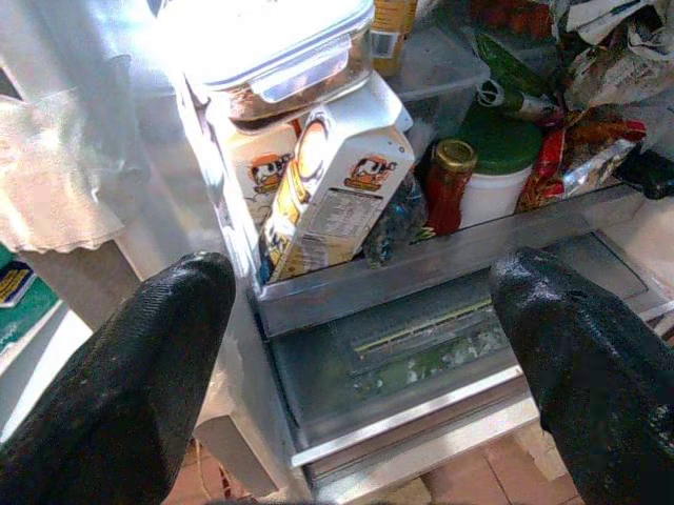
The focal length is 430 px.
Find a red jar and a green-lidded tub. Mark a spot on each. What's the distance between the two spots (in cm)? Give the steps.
Red jar: at (452, 184), depth ≈ 39.2 cm
Green-lidded tub: at (500, 157), depth ≈ 40.4 cm
Gap across the image ≈ 5.6 cm
Depth gap = 40.4 − 39.2 = 1.2 cm
Distance = √(gap across the image² + depth gap²) = √(5.6² + 1.2²) = 5.7 cm
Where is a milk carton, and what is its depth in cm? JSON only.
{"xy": [332, 190], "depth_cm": 33.4}
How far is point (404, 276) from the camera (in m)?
0.463
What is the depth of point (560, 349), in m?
0.074
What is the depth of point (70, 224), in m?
0.104
